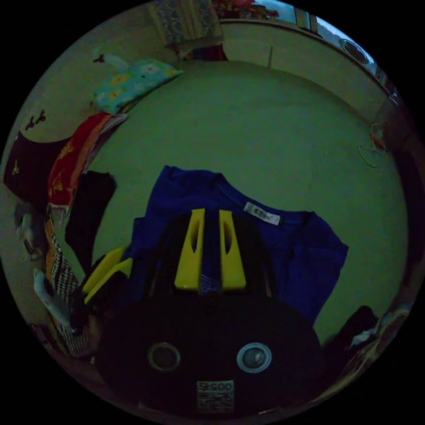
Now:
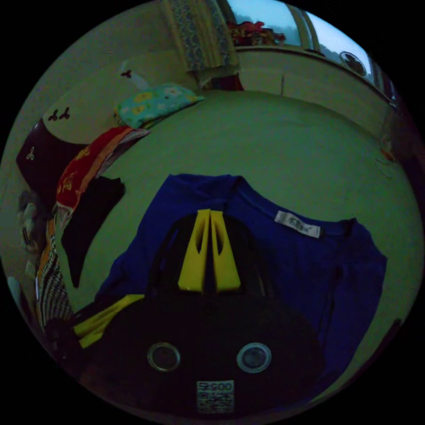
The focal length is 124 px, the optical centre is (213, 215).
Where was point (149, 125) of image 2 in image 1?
[127, 108]
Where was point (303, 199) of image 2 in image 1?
[271, 190]
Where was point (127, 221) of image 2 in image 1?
[124, 215]
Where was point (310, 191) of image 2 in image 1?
[280, 181]
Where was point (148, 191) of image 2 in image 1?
[138, 185]
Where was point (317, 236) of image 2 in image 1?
[277, 224]
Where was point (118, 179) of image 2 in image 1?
[107, 173]
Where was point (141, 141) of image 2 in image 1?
[121, 126]
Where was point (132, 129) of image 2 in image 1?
[110, 116]
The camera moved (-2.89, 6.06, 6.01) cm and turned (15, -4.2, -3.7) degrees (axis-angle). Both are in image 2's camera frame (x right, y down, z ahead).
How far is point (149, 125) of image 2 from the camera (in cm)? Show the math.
In image 1: (127, 108)
Lens distortion: too large to triangulate
Estimated depth ≈ 77.3 cm
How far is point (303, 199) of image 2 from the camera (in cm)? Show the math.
In image 1: (271, 190)
Lens distortion: too large to triangulate
Estimated depth ≈ 24.8 cm
